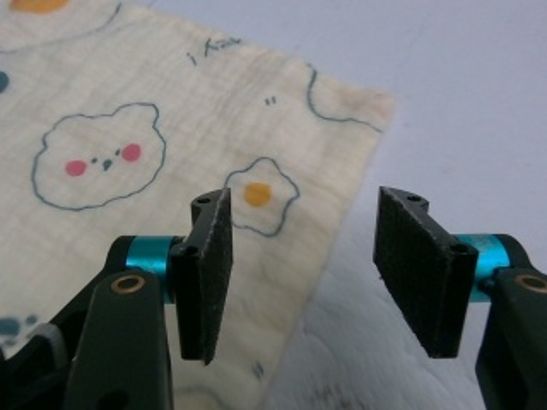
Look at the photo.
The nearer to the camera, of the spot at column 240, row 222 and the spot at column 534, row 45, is the spot at column 240, row 222.
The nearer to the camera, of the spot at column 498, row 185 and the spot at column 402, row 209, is the spot at column 402, row 209.
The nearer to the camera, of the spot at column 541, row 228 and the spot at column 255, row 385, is the spot at column 255, row 385.
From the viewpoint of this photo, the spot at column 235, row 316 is 11 cm away.
